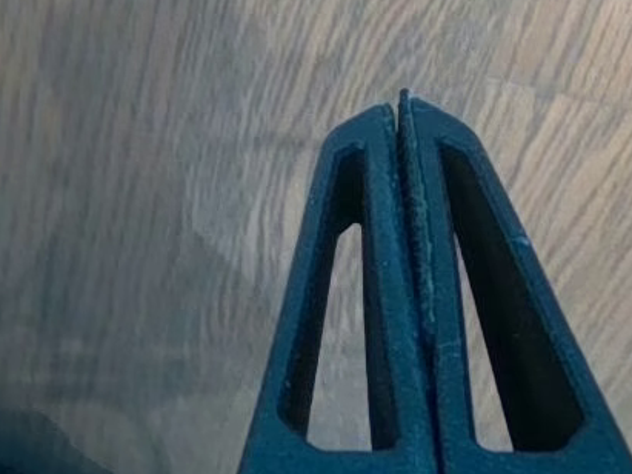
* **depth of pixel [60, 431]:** 21.1 inches
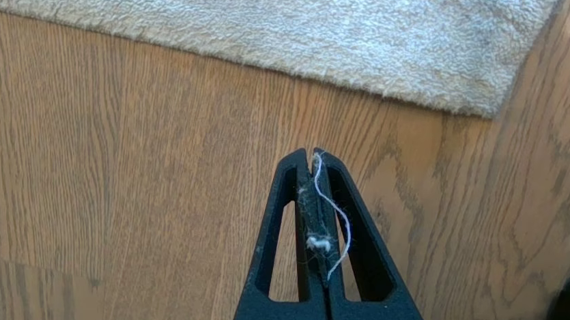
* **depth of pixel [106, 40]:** 16.5 inches
